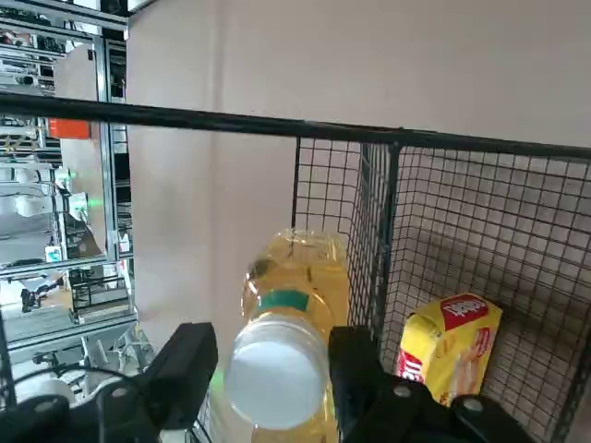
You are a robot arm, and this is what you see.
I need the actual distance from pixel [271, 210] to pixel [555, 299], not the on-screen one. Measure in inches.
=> ~16.5 inches
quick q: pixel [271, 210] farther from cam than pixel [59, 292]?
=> No.
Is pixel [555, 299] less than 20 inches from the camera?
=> Yes.
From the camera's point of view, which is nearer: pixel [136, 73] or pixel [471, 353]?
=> That's pixel [471, 353].
